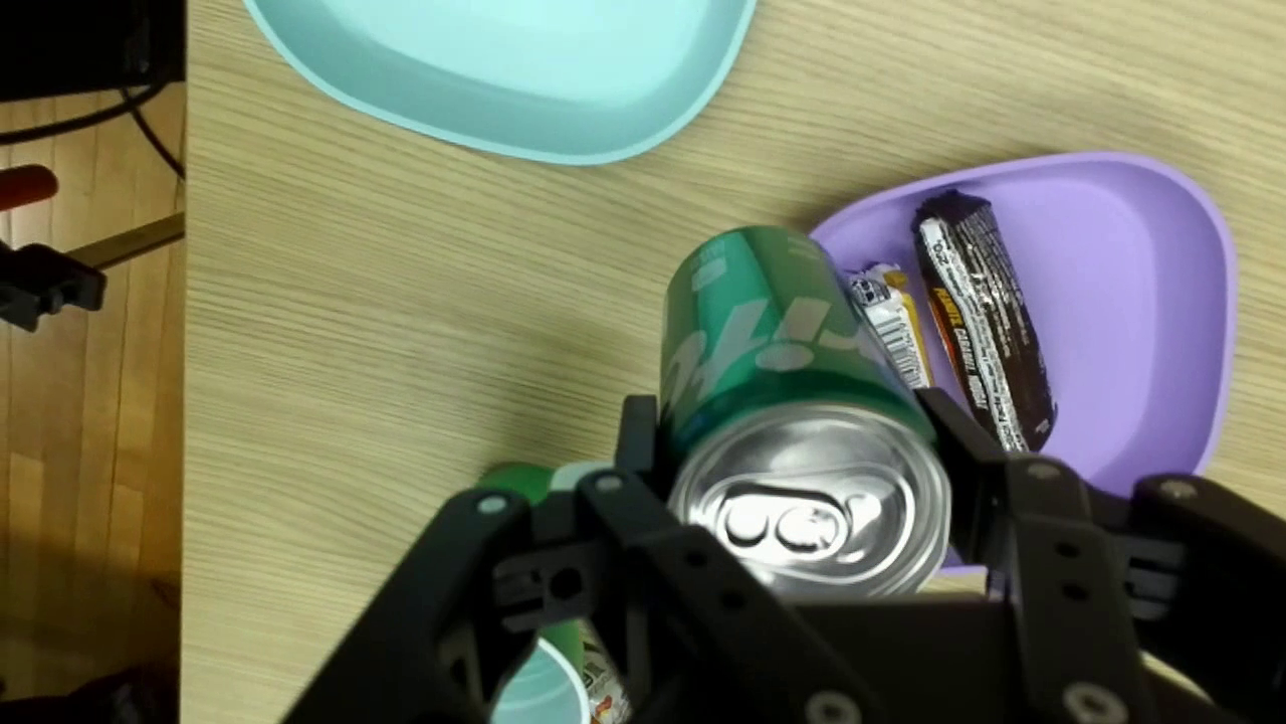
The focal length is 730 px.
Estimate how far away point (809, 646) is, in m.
0.076
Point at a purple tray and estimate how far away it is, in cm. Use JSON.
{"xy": [1120, 261], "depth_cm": 30.9}
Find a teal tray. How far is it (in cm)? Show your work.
Location: (522, 80)
Opposite edges: (310, 82), (721, 82)
Span in pixels = 721 - 310 = 411 px
Actual span ~ 14.8 cm
Depth = focal length * actual span / span in pixels = 730 * 14.8 / 411 = 26.3 cm
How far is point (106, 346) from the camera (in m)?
1.183
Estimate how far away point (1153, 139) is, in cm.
29.0
